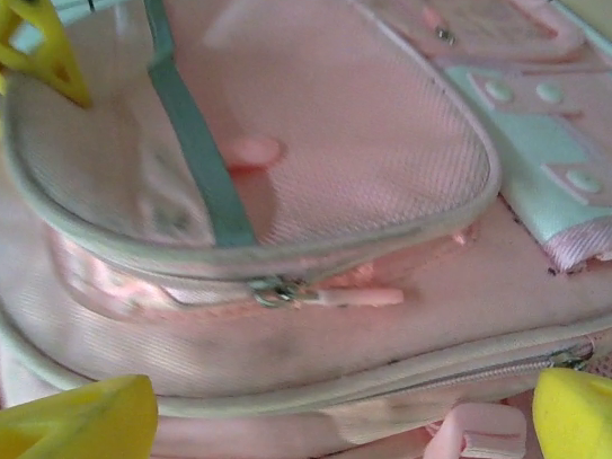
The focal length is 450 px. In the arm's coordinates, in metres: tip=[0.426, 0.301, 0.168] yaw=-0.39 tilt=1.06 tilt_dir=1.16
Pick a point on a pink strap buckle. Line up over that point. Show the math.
Pink strap buckle: at (473, 455)
Going straight down, the gripper lands at: (336, 438)
Offset right in the image ≈ 0.043 m
Offset up in the image ≈ -0.004 m
Image right, in the arm's axes = (cos(yaw), sin(yaw)) = (cos(-0.39), sin(-0.39)) = (0.925, -0.380)
Image up, in the arm's axes = (-sin(yaw), cos(yaw)) = (0.380, 0.925)
Move = offset right × image right + offset up × image up = 0.043 × (0.925, -0.380) + (-0.004) × (0.380, 0.925) = (0.038, -0.020) m
New position = tip + move = (0.426, 0.301) + (0.038, -0.020) = (0.464, 0.281) m
Length of the move = √(0.038² + (-0.020)²) = 0.043 m
Lined up before moving (within 0.02 m)? 0.043 ≥ 0.02, so no
